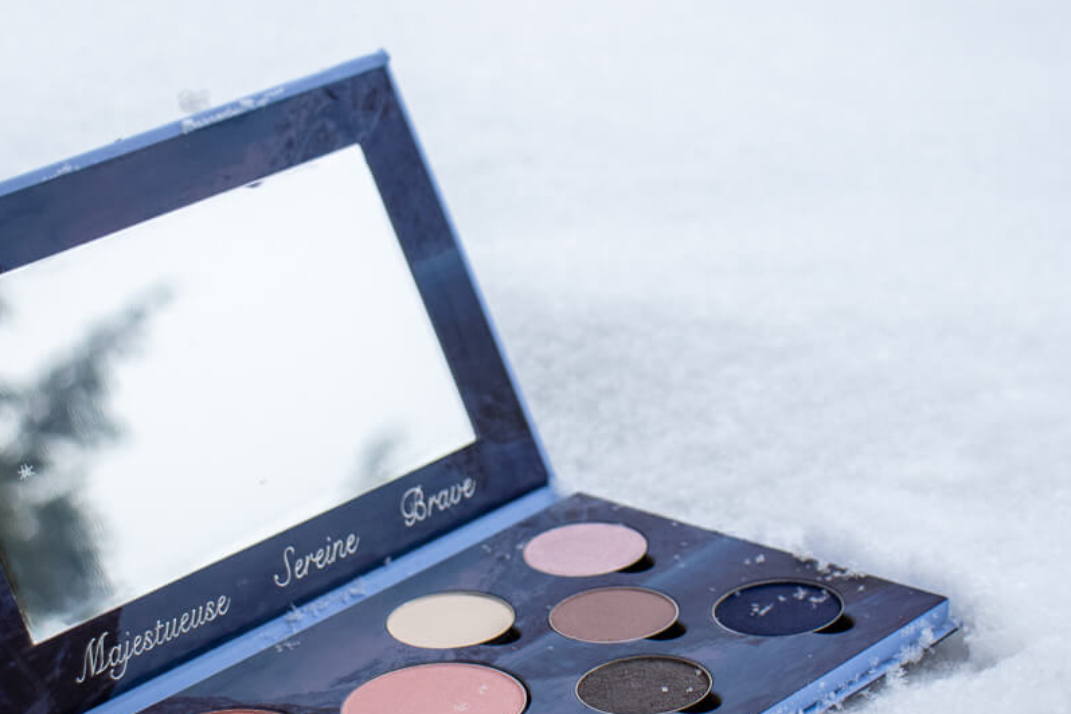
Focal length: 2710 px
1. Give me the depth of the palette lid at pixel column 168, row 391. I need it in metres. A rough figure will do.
0.55 m
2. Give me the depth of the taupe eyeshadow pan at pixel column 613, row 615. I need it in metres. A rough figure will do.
0.55 m
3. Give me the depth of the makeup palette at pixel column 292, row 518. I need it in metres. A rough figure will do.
0.57 m
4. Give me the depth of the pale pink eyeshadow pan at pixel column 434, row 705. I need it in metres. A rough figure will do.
0.53 m
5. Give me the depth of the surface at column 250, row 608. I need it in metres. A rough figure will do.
0.56 m
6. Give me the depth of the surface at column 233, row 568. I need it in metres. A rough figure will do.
0.56 m
